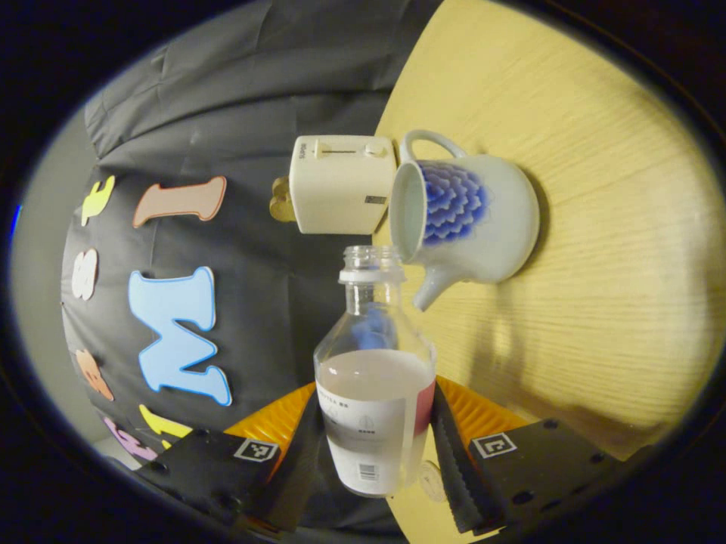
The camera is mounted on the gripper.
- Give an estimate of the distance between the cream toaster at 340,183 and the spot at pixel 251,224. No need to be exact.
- 32 cm.
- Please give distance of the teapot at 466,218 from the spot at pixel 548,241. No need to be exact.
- 5 cm.
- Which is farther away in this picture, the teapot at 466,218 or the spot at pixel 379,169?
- The spot at pixel 379,169.
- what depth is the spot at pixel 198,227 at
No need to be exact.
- 50 cm.
